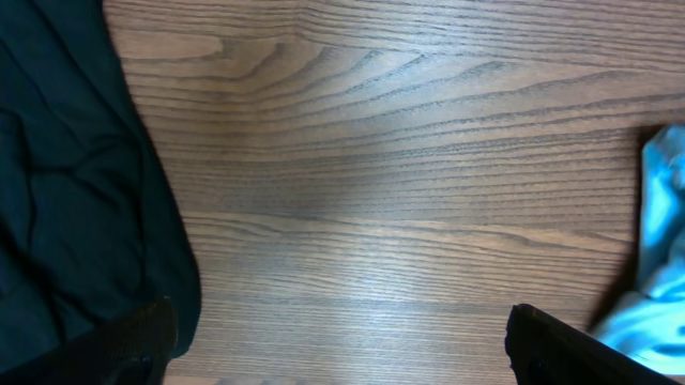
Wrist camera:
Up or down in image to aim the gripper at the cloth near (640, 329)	down
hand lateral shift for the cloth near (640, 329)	right: 24.4 centimetres
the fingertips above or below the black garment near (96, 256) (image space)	below
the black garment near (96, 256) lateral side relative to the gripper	left
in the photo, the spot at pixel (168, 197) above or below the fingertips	above
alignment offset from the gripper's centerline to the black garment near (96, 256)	left: 18.3 centimetres; down: 8.2 centimetres
